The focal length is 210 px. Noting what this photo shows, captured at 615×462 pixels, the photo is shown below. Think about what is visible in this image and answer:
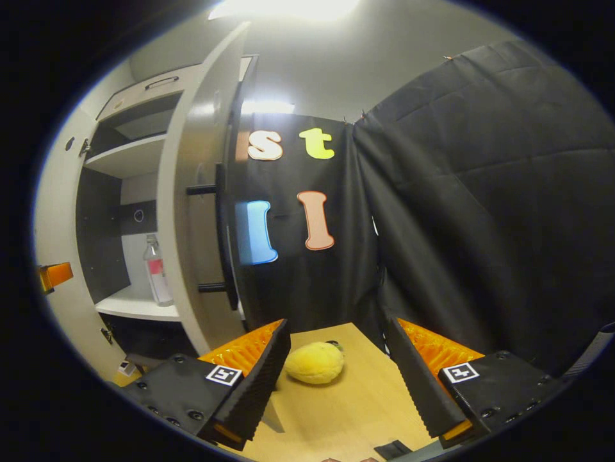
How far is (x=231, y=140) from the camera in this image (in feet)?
1.120

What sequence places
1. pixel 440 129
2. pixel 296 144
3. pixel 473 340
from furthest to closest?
1. pixel 296 144
2. pixel 440 129
3. pixel 473 340

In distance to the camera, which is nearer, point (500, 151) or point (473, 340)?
point (500, 151)

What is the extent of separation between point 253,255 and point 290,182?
1.369 feet

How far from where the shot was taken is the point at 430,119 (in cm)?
60.9

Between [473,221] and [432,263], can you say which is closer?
[473,221]

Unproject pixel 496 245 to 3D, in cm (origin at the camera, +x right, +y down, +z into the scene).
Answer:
(57.6, 4.8, 42.7)

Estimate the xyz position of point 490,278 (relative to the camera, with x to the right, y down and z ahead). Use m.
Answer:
(0.579, 0.173, 0.444)

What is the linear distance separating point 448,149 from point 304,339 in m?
1.040

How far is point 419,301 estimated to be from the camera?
28.42 inches

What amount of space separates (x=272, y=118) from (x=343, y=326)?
4.277 ft

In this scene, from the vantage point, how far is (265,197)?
86.5 cm

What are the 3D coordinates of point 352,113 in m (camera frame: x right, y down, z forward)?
(0.320, -1.064, 1.358)

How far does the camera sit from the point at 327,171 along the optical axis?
1033 millimetres

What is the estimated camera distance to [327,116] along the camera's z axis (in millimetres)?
1351

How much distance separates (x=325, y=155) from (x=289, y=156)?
0.698 feet

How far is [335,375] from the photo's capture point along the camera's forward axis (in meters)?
0.438

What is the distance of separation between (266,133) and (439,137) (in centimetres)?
83.3

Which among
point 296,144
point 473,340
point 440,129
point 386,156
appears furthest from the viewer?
point 296,144

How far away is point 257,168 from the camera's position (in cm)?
88.8

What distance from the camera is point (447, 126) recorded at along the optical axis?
540 millimetres

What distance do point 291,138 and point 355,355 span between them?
1192 mm

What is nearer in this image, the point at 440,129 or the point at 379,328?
the point at 440,129
